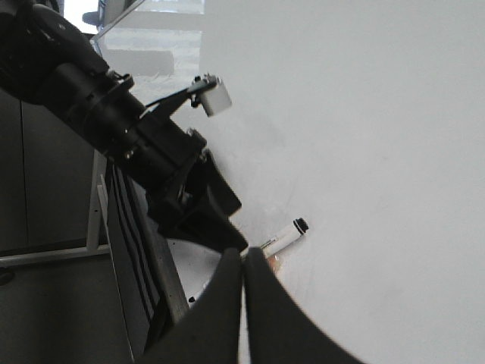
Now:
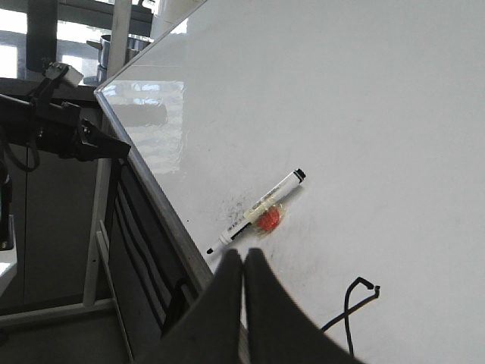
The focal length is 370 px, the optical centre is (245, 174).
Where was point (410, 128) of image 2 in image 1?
[446, 187]
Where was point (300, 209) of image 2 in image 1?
[299, 265]
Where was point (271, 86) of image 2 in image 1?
[285, 81]
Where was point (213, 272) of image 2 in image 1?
hidden
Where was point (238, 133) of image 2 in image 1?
[240, 139]
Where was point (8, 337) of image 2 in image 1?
[14, 275]
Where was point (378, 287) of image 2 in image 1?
out of view
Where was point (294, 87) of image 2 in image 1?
[311, 90]
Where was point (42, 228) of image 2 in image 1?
[42, 179]
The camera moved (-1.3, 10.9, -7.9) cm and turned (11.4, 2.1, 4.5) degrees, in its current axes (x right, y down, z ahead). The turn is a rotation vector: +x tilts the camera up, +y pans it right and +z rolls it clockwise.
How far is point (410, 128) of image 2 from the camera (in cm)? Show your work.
Same point in image 1: (446, 187)
Lens distortion: small
Corrected for the turn = (446, 187) rotated by (-11.4, -2.1, -4.5) degrees = (436, 246)
Disparity in y = 246 - 128 = 118 px
Pixels from centre = 246 - 174 = 72 px
Depth = (focal length * move down - pixels from centre * move ahead) / disparity = (370 * 10.9 - 72 * (-7.9)) / 118 = (4033 - (-568.8)) / 118 = 4601.8 / 118 = 39.0 cm
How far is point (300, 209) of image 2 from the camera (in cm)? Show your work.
Same point in image 1: (299, 265)
Lens distortion: small
Corrected for the turn = (299, 265) rotated by (-11.4, -2.1, -4.5) degrees = (299, 343)
Disparity in y = 343 - 209 = 134 px
Pixels from centre = 343 - 174 = 169 px
Depth = (focal length * move down - pixels from centre * move ahead) / disparity = (370 * 10.9 - 169 * (-7.9)) / 134 = (4033 - (-1335.1)) / 134 = 5368.1 / 134 = 40.1 cm
